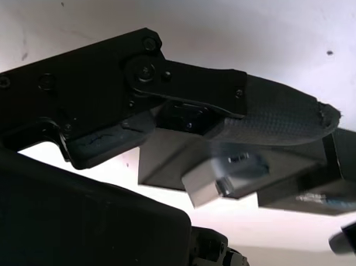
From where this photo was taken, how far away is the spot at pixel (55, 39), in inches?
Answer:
Its depth is about 5.8 in.
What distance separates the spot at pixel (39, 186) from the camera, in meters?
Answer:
Depth: 0.058 m.
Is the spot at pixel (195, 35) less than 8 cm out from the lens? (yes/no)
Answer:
no
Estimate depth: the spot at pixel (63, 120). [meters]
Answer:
About 0.074 m.
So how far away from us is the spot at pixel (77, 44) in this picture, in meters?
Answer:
It's 0.151 m away.
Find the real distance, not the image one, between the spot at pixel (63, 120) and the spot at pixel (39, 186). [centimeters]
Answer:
Estimated: 2.1 cm.
